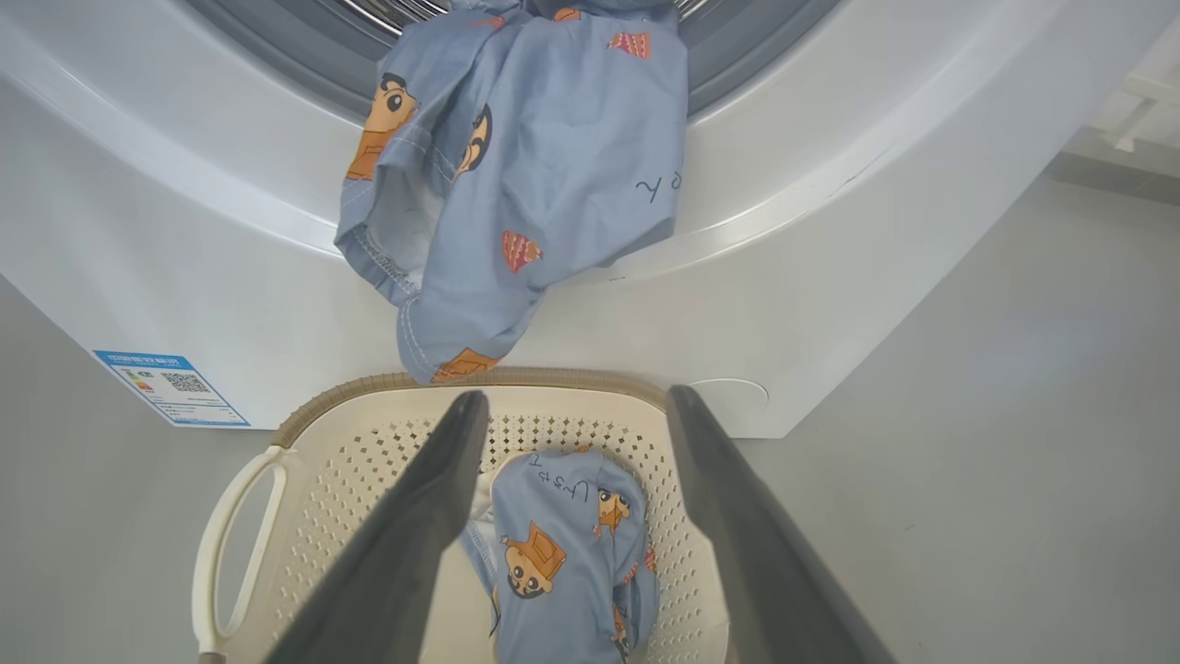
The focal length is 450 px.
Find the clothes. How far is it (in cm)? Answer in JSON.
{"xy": [572, 157], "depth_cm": 17.7}
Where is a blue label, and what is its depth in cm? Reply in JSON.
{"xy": [171, 387], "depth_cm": 33.6}
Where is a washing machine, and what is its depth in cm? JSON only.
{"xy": [830, 241], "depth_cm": 24.2}
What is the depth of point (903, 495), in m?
0.442
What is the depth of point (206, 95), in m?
0.190
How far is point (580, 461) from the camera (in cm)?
36.6
